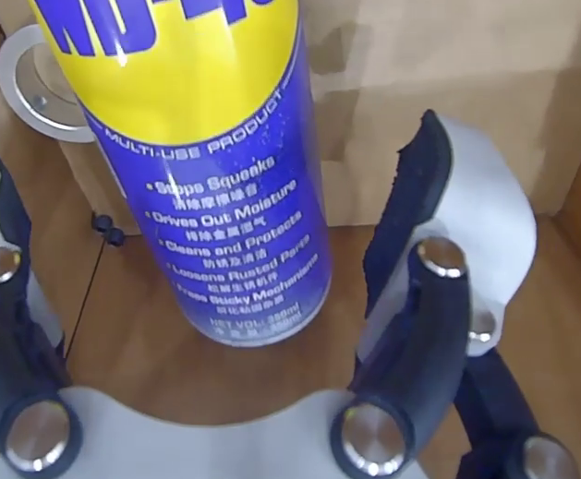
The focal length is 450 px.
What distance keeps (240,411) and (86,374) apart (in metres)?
0.068

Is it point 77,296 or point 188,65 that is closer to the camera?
point 188,65

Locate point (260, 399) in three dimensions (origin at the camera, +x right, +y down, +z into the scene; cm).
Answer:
(-1.3, 6.0, 18.4)

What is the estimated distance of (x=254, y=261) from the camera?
0.132m

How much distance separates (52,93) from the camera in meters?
0.151

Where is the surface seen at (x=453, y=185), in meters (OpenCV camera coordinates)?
(0.032, -0.011, 0.092)

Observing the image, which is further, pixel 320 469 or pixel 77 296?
pixel 77 296

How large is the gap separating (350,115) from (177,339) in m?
0.119

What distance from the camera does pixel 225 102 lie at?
0.301ft

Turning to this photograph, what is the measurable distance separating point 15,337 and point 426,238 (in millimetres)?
74

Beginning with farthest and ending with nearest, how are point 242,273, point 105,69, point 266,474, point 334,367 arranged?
point 334,367
point 242,273
point 105,69
point 266,474

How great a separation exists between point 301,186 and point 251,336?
2.32 inches

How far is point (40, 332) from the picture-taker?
7.8cm

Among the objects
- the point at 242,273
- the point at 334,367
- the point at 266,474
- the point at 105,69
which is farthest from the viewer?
the point at 334,367

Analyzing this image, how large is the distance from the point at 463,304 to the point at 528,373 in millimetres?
126

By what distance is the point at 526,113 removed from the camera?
6.83 inches

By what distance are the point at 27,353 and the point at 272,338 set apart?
3.78 inches

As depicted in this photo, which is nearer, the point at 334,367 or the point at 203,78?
the point at 203,78

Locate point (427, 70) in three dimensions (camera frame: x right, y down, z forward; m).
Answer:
(0.049, -0.060, 0.157)

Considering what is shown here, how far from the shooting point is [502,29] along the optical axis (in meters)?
0.145

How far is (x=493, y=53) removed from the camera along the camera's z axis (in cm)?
15.3

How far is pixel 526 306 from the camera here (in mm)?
199

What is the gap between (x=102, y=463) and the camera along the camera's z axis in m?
0.061
